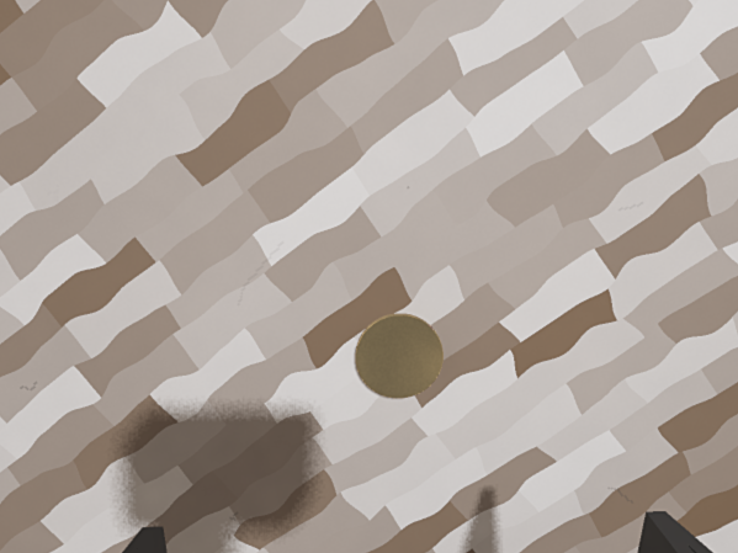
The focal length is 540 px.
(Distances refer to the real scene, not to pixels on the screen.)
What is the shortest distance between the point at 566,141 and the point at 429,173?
0.04m

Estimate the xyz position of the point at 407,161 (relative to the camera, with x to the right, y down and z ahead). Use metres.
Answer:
(0.010, -0.030, 0.141)

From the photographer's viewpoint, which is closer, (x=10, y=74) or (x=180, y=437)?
(x=10, y=74)

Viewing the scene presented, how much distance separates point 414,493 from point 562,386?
0.175ft

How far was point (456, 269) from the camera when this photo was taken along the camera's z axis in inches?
5.80

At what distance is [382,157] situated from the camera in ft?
0.46

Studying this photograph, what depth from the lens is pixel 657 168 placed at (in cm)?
14.4

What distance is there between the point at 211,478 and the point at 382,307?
0.234ft

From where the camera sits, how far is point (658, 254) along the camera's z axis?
0.15m

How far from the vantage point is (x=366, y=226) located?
0.473 ft

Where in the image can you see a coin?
[399,355]

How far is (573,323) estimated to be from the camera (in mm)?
152

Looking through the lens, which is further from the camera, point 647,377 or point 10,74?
point 647,377

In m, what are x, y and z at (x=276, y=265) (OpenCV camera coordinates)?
(-0.025, -0.003, 0.145)

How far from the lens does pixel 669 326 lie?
153mm

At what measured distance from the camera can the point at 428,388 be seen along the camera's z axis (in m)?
0.15

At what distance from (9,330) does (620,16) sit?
0.589 feet
